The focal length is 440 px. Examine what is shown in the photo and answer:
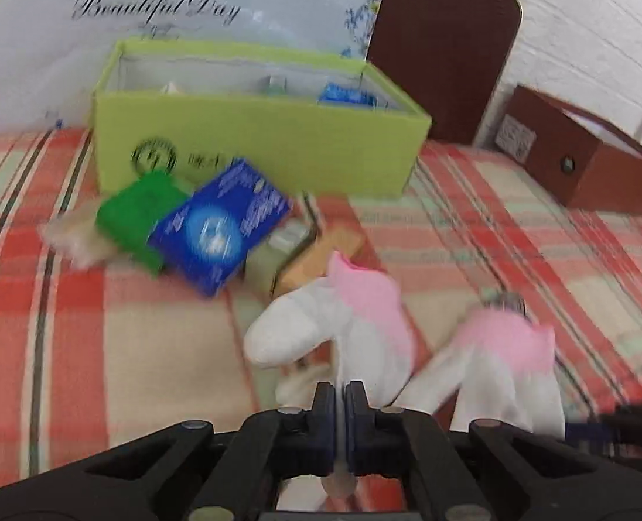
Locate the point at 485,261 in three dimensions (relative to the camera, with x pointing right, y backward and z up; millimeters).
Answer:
(150, -380, 0)

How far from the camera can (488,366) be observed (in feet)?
0.769

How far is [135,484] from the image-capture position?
0.063 metres

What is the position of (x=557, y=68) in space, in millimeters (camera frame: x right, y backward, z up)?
(377, -582, 318)

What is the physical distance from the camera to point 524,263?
39.6 centimetres

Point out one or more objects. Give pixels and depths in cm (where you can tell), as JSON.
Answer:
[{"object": "green packet", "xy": [140, 208], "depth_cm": 27.2}, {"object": "lime green box", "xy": [257, 123], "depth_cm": 31.8}, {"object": "blue packet", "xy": [219, 229], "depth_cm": 27.7}, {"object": "orange packet", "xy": [321, 255]}, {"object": "brown box", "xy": [585, 153], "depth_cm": 47.4}]

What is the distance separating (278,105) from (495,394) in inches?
9.70

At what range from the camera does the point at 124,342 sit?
0.228 meters

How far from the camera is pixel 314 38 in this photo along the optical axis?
437mm

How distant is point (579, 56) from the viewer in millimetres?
577

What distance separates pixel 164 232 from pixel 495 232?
0.325 metres

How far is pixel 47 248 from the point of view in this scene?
26.2 cm

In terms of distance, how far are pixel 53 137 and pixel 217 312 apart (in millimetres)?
288

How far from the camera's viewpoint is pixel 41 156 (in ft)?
1.119

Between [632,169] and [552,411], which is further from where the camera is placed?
[632,169]

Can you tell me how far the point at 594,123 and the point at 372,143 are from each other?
59.0 centimetres

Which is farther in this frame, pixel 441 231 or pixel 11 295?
pixel 441 231

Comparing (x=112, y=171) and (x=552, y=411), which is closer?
(x=552, y=411)
